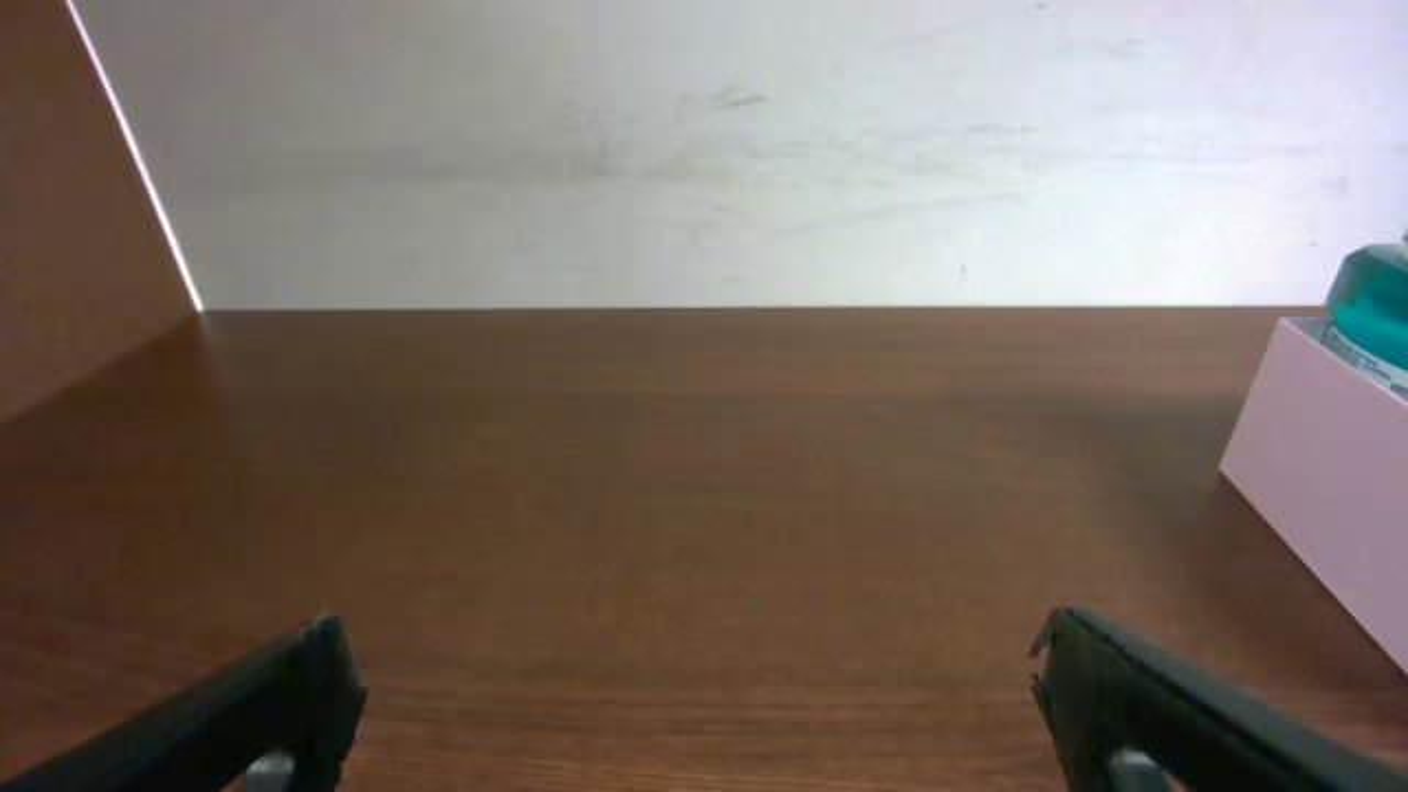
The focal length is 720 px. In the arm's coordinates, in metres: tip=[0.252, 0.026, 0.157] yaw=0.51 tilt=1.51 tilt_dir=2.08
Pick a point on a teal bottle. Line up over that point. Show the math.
Teal bottle: pixel (1367, 304)
Where the gripper would land: below the picture
Offset right in the picture ≈ 0.287 m
Offset up in the picture ≈ 0.223 m
Picture right, in the arm's axes = (cos(yaw), sin(yaw)) = (cos(0.51), sin(0.51)) = (0.873, 0.488)
Picture up, in the arm's axes = (-sin(yaw), cos(yaw)) = (-0.488, 0.873)
Move = offset right × picture right + offset up × picture up = 0.287 × (0.873, 0.488) + 0.223 × (-0.488, 0.873) = (0.142, 0.335) m
New position = tip + move = (0.252, 0.026) + (0.142, 0.335) = (0.394, 0.361) m
Distance to move = √(0.142² + 0.335²) = 0.364 m
Lined up already (within 0.02 m)? 0.364 ≥ 0.02, so no
